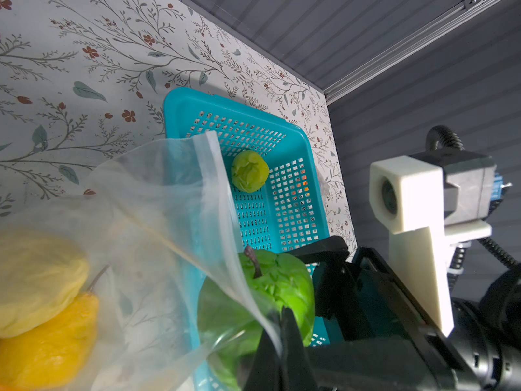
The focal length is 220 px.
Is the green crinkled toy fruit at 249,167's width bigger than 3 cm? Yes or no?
Yes
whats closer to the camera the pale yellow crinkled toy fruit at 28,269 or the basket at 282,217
pale yellow crinkled toy fruit
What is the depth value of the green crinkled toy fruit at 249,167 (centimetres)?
35.5
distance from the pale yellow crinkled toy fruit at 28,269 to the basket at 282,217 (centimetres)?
33.7
